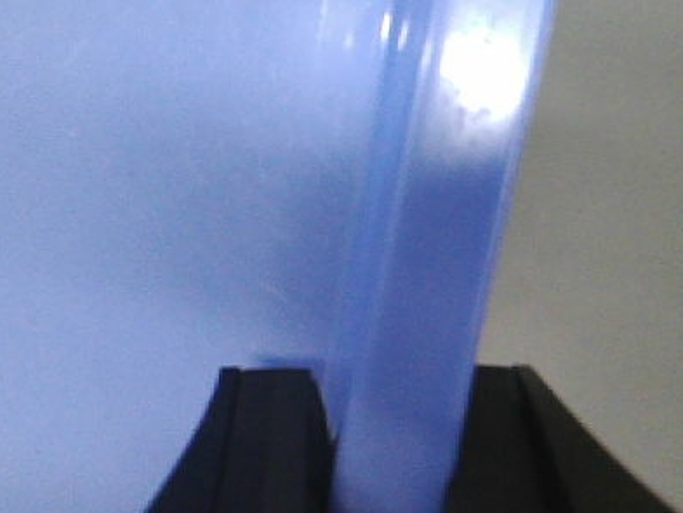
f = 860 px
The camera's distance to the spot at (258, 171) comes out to 14.6 centimeters.
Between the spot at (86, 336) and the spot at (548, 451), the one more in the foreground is the spot at (548, 451).
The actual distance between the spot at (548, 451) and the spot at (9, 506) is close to 11.3 centimeters.
